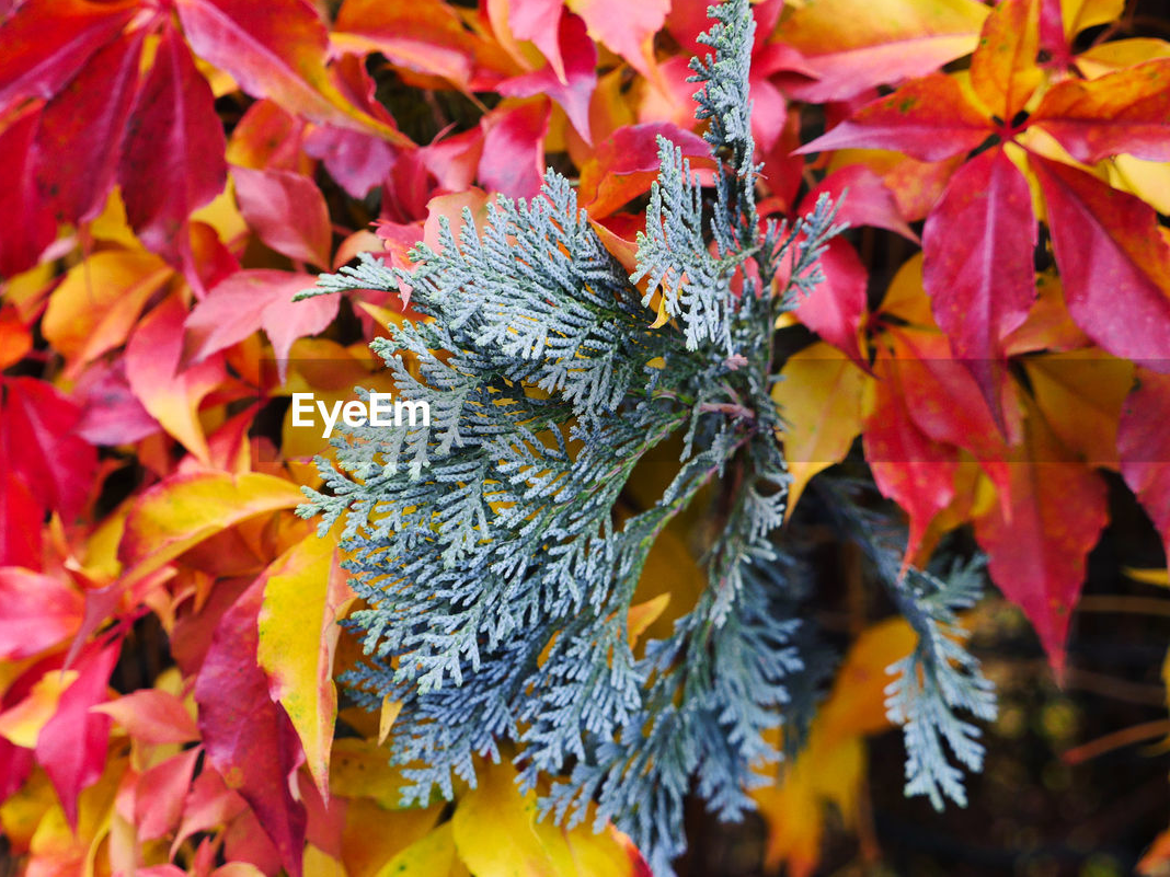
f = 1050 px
1. Would the blue-green conifer sprig @ (553, 475) be more than 5 inches from the camera in this shot? (yes/no)
Yes
2. Would the yellow leaf @ (304, 643) be more than 6.2 inches from the camera in this shot? (yes/no)
Yes
3. Would the spot at pixel (1055, 470) be more than 9.2 inches from the camera in this shot? (yes/no)
Yes
4. Would the pink leaf @ (172, 147) be more than 30 inches from the camera in this shot? (yes/no)
No
5. Would the red leaf @ (981, 261) be more than 30 inches from the camera in this shot? (yes/no)
No
6. Would the orange leaf @ (1010, 49) be more than 17 inches from the camera in this shot? (yes/no)
No
